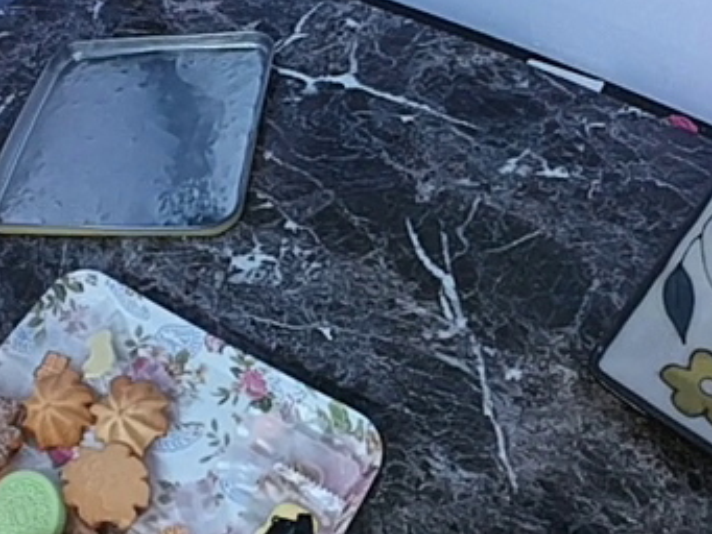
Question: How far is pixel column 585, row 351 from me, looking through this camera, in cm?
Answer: Roughly 36.1 centimetres.

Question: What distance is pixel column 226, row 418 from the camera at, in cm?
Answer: Roughly 35.2 centimetres.

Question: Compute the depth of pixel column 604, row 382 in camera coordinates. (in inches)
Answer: Roughly 13.0 inches.

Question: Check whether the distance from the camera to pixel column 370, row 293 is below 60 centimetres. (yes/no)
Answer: Yes.

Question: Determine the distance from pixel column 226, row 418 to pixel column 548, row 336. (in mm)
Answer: Roughly 171 millimetres.

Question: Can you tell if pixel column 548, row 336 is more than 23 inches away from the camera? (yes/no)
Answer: No.

